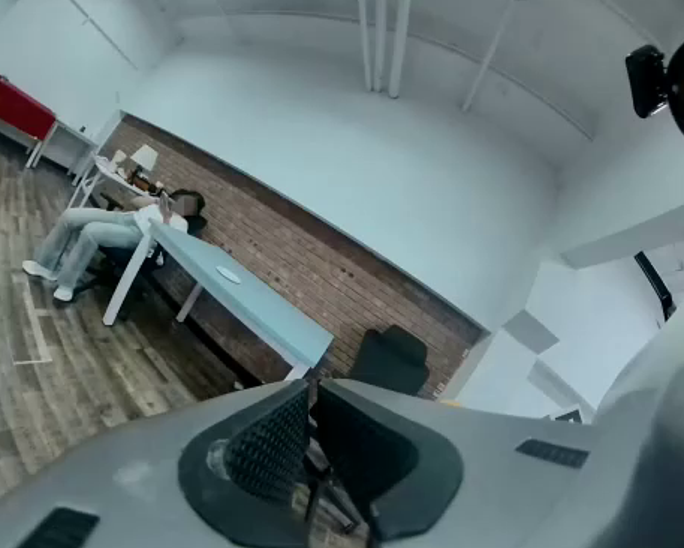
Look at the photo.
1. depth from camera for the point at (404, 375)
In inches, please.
It's about 54.8 in away.
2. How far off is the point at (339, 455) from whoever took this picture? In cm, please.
8.6 cm.
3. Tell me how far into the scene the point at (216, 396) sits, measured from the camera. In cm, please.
I'd estimate 122.4 cm.
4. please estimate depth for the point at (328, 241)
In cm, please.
Approximately 174.8 cm.
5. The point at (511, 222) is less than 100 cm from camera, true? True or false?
False
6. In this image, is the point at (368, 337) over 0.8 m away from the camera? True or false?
True
